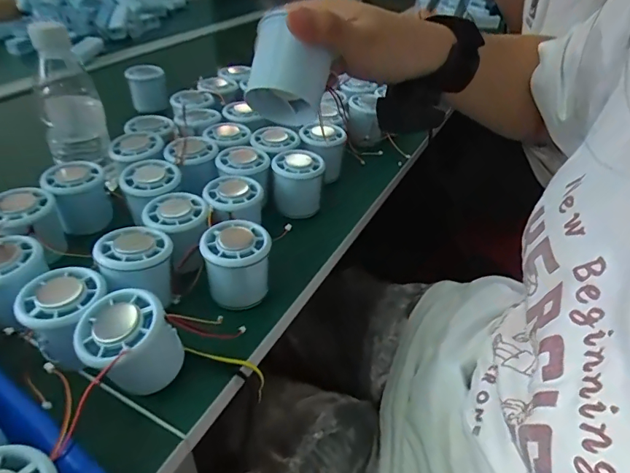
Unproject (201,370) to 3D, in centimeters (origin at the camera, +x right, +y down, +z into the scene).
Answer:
(-8.5, 10.0, 32.8)

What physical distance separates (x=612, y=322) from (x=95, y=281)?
0.329 metres

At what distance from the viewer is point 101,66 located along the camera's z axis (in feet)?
2.925

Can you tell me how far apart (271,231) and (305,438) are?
0.223 metres

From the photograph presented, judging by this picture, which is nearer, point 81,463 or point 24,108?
point 81,463

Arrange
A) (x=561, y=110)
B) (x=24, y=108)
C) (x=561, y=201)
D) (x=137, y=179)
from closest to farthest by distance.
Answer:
1. (x=561, y=201)
2. (x=561, y=110)
3. (x=137, y=179)
4. (x=24, y=108)

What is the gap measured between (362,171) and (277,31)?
1.042ft

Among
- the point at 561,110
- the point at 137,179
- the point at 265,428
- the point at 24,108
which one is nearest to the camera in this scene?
the point at 561,110

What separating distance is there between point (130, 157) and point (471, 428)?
0.410 meters

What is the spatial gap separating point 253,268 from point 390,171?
1.052 feet

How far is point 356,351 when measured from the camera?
1.952 ft

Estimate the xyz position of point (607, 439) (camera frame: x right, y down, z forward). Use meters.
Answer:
(0.131, 0.091, 0.198)

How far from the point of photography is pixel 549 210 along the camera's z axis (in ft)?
0.970

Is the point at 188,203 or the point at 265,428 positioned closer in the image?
the point at 188,203

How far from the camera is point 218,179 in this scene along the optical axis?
0.439m

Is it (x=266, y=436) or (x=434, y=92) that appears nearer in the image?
(x=434, y=92)

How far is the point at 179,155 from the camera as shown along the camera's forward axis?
1.534ft

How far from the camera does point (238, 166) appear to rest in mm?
459

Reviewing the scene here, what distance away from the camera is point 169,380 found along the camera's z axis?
31.6cm

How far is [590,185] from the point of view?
0.857ft

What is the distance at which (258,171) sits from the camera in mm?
454

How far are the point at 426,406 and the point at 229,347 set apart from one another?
0.208 m

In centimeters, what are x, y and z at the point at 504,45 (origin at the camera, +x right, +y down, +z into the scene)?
(16.9, -17.0, 39.1)
